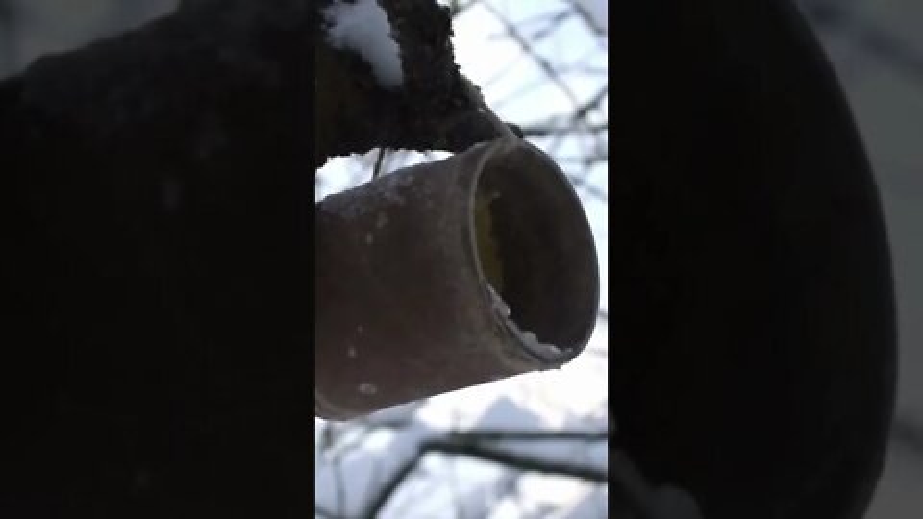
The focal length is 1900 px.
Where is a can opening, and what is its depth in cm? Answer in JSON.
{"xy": [537, 248], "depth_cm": 89.3}
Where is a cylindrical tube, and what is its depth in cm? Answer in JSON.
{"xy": [450, 279], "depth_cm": 82.9}
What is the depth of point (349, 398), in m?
0.864
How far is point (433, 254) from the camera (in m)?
0.833
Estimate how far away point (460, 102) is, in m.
0.925
